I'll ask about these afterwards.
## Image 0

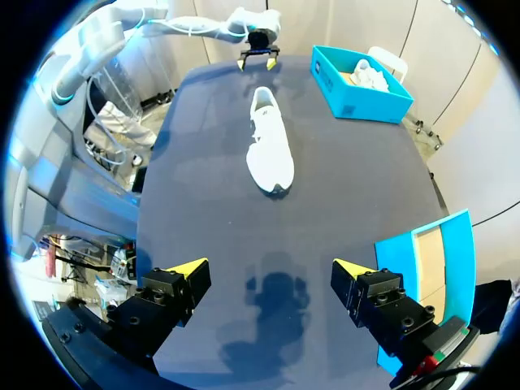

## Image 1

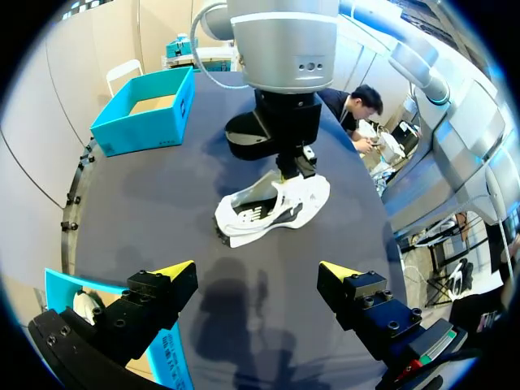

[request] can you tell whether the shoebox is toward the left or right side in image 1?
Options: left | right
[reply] left
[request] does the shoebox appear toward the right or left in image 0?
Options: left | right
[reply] right
